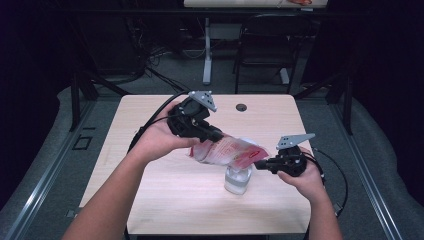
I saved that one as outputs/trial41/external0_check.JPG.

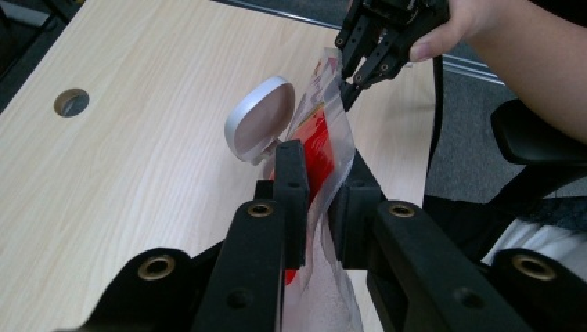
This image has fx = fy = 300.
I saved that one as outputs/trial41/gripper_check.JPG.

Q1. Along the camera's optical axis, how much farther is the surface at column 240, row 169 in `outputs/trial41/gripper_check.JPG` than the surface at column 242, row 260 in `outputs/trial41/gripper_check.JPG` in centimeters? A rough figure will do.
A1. 34 cm, approximately.

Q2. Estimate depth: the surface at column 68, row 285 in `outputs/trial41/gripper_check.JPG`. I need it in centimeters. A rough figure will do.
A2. Approximately 35 cm.

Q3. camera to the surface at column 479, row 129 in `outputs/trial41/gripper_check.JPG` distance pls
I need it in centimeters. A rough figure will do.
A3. 113 cm from the camera.

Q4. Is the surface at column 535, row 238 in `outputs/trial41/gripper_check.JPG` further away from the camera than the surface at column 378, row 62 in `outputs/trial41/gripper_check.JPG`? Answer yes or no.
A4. Yes.

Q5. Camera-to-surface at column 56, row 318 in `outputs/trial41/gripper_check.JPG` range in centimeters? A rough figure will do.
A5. 33 cm, roughly.

